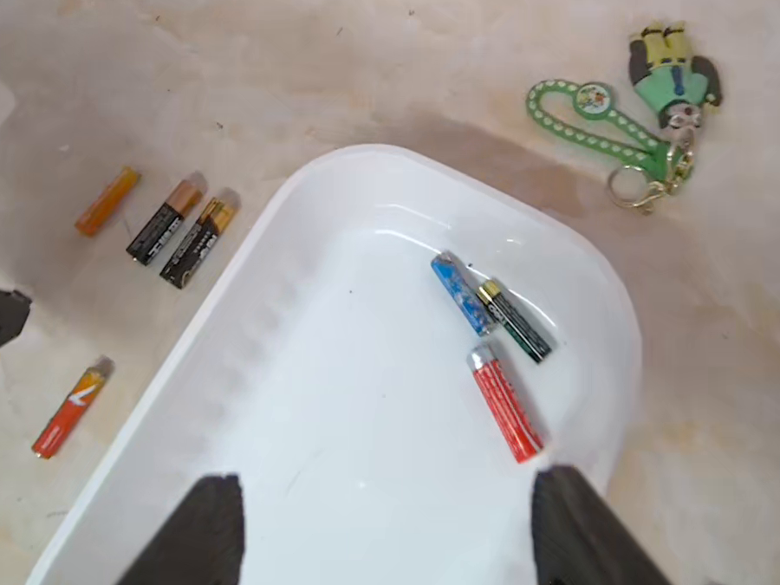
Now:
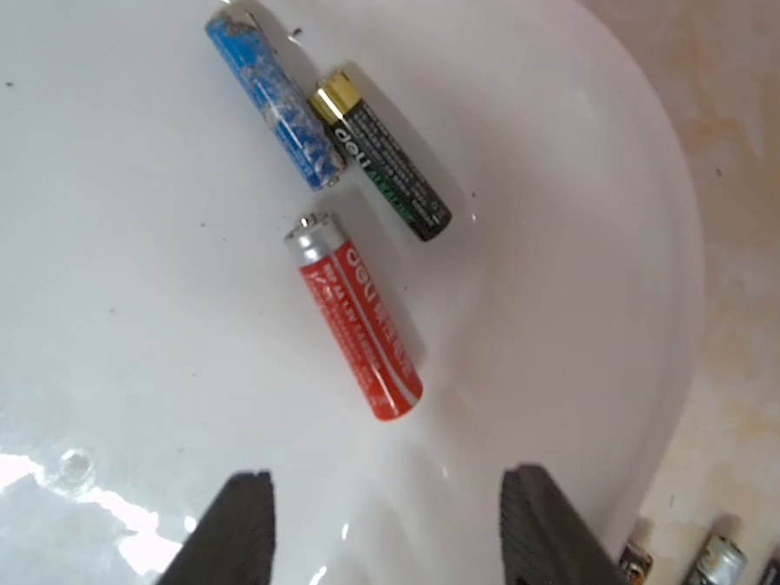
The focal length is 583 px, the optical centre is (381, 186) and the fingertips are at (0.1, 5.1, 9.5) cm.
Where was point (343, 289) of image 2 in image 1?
[494, 382]
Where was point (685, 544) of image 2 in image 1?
out of view
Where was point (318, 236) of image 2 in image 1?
[482, 356]
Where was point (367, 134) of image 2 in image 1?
[504, 308]
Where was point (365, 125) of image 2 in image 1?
[502, 303]
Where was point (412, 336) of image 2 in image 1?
[535, 418]
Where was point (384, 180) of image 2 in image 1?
[512, 330]
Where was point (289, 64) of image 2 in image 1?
[466, 277]
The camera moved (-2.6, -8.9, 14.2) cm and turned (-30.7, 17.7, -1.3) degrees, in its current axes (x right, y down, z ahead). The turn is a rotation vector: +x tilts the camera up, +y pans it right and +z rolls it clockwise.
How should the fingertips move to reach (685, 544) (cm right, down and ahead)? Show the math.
Same point in image 1: out of view, so can't triangulate
Estimated depth ≈ 17.4 cm
Right of the camera ≈ 9.1 cm
Down from the camera ≈ 10.0 cm
From the fingertips = (right, down, depth) − fingertips = (9.1, 10.0, 17.4) − (0.1, 5.1, 9.5) = (9.0, 4.9, 7.9) cm
If I closed now, would that point be between the fingertips? no
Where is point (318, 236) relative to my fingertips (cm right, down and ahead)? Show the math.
Same point in image 1: (482, 356)
Lens distortion: small, but non-square pixels can throw off triangulation
Estimated depth ≈ 13.3 cm
Right of the camera = (x − centre x) × depth / focal length = (318 − 381) × 13.3 / 583 = -1.4 cm
Down from the camera = (y − centre y) × depth / focal length = (236 − 186) × 13.3 / 583 = 1.1 cm
From the fingertips = (right, down, depth) − fingertips = (-1.4, 1.1, 13.3) − (0.1, 5.1, 9.5) = (-1.5, -4.0, 3.8) cm
If I closed now, would that point be between the fingertips? no
